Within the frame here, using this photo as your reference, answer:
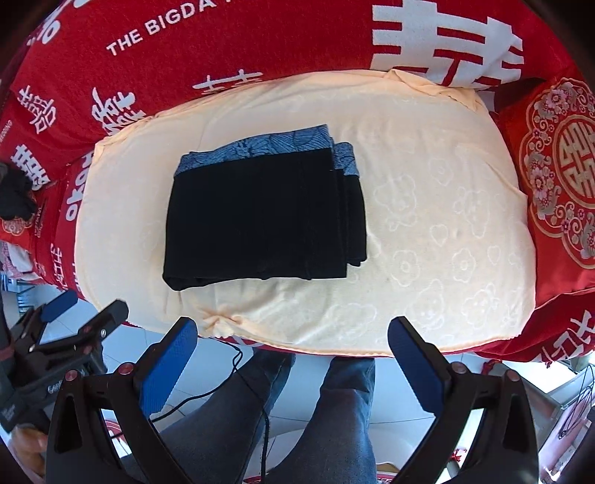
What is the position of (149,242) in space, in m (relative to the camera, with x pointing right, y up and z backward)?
(-0.294, 0.024, -0.404)

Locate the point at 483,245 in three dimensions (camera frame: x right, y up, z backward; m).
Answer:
(0.298, 0.014, -0.267)

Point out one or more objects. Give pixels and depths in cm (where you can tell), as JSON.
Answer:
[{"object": "cushion", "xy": [446, 223], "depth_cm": 28.3}, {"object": "red embroidered pillow", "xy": [558, 179]}]

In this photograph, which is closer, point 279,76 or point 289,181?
point 289,181

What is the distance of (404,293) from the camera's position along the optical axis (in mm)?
296

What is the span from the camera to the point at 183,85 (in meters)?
0.341

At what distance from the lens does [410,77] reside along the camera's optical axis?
297 mm

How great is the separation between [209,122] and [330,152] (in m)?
0.314

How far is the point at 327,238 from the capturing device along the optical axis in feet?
0.835

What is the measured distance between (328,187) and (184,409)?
1.156 metres

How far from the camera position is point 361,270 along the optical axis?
12.07 inches

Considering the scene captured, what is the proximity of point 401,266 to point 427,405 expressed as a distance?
0.841 feet

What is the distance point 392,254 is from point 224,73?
0.442 metres

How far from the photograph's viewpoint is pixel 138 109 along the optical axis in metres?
0.381

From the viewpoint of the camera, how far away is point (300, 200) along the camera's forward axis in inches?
10.41

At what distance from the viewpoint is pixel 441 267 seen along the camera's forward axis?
28.3 centimetres

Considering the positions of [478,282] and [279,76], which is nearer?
[478,282]
